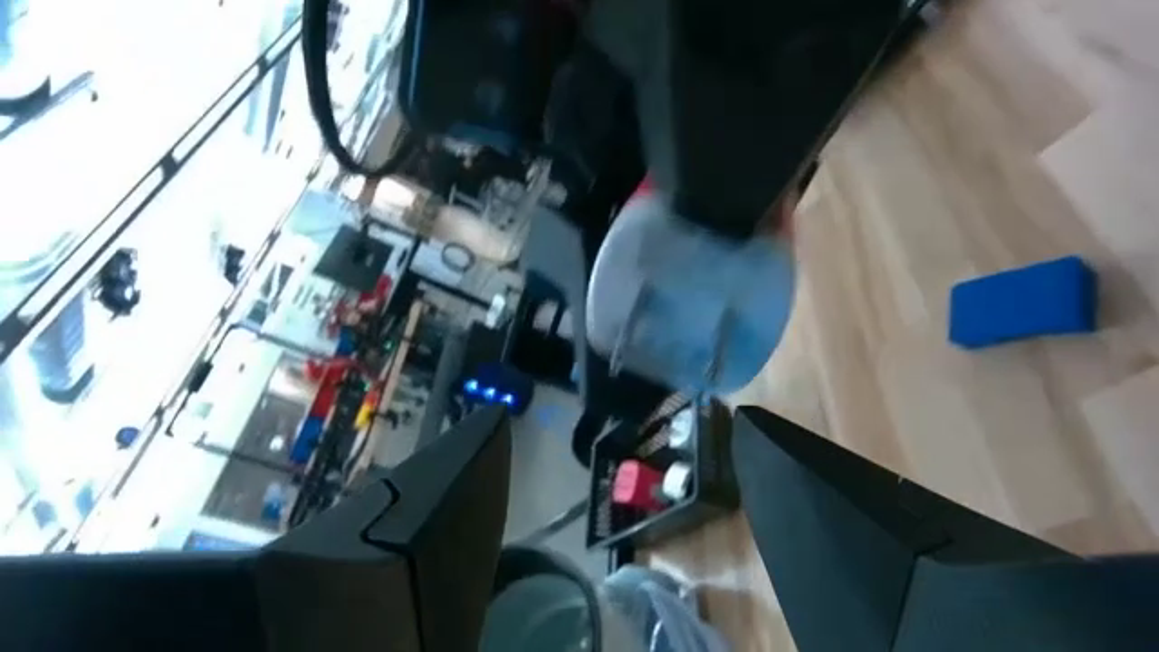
Prompt: Could you tell me the width of the blue block seen at (1024, 303)? Answer in cm. Reply in plain English.
Response: Approximately 3.5cm.

Prompt: For this image, determine the depth of the blue block seen at (1024, 303). Answer in cm. Reply in plain English.
Response: Close to 28.7cm.

